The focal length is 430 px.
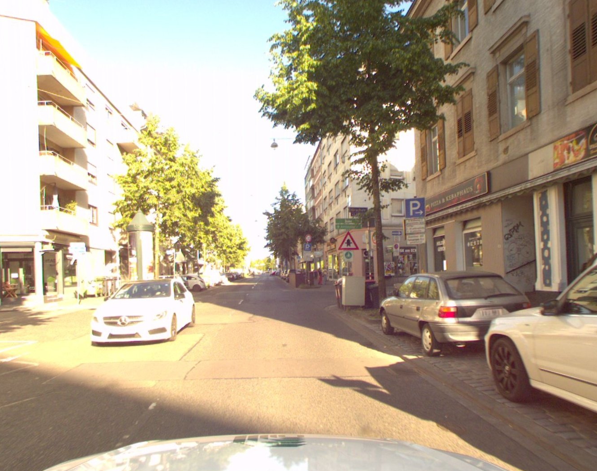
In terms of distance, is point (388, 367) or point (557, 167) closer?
point (388, 367)

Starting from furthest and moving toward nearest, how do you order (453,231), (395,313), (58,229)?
(58,229) > (453,231) > (395,313)

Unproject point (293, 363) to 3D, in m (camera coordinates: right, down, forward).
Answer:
(-0.11, 2.10, 7.04)

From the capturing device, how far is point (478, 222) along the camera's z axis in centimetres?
1544

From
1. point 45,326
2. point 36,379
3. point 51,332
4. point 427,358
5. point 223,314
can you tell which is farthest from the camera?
point 223,314

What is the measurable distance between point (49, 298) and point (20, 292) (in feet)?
18.3

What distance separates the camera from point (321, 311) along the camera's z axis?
16087 millimetres

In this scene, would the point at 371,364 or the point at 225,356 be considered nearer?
the point at 371,364

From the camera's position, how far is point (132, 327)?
9.08 meters

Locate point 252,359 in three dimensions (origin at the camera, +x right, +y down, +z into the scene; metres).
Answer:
(-0.82, 2.11, 7.23)

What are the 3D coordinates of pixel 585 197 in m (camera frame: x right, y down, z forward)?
(6.84, -0.85, 11.22)

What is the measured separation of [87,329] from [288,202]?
53.6m

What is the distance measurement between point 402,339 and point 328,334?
73.8 inches

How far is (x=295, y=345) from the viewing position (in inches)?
347

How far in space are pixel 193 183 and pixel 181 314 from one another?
724 inches

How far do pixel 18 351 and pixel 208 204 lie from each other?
19.4m

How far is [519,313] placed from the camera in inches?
197

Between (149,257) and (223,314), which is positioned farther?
(149,257)

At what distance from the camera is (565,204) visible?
36.2 feet

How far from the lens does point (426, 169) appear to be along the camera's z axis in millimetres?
19173

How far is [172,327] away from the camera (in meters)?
9.45

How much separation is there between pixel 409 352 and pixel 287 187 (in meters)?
57.1

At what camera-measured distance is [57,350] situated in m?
8.51
